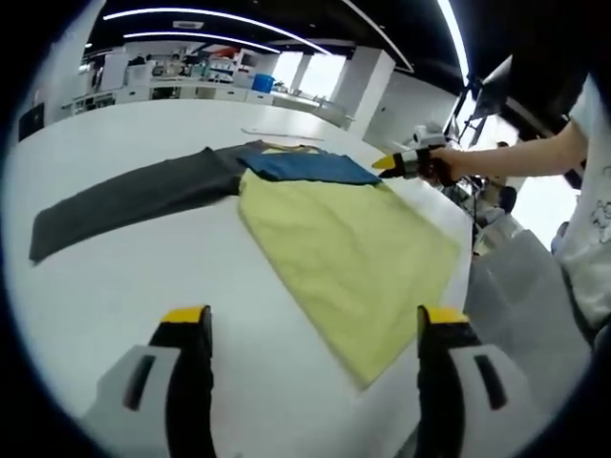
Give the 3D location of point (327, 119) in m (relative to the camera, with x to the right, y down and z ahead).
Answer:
(0.217, -1.594, 2.771)

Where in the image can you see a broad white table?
(115, 267)

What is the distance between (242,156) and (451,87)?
5.590 metres

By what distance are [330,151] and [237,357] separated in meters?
0.548

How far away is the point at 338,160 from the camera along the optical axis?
1.562 feet

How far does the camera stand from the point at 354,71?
360.9cm

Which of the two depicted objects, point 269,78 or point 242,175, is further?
point 269,78

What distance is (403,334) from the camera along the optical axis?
161 millimetres

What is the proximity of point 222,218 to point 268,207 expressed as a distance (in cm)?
5.8

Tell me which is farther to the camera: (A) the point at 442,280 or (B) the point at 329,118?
(B) the point at 329,118

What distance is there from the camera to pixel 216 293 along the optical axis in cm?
13.6

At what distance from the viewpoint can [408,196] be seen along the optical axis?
50.1cm

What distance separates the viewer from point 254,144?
1.259 ft

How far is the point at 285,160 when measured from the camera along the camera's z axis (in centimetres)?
36.2

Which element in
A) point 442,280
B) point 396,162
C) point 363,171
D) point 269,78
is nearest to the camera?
point 442,280

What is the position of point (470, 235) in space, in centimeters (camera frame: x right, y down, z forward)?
(49.4, 3.2, 49.7)

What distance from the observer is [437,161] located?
1.175 feet

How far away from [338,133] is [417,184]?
1.479ft
